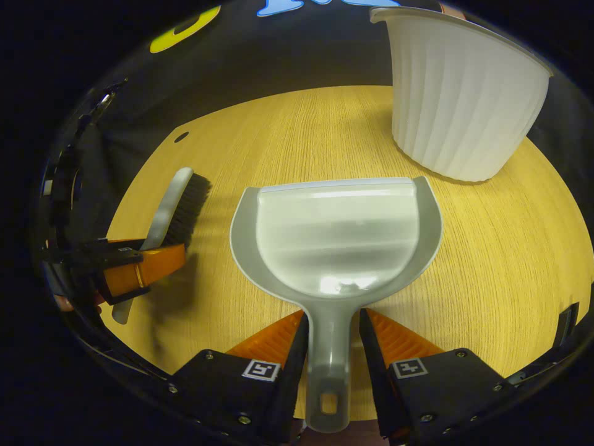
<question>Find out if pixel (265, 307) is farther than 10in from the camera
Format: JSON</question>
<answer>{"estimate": false}</answer>
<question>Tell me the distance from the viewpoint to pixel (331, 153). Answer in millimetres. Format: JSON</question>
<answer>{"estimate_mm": 276}</answer>
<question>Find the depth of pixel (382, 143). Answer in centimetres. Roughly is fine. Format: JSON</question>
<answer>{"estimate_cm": 27}</answer>
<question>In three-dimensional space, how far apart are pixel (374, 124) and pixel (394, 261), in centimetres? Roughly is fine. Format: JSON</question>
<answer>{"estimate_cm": 28}</answer>
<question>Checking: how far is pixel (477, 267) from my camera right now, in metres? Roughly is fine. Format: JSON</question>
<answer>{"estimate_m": 0.14}</answer>
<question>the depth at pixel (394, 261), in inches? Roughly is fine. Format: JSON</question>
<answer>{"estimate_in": 7}</answer>
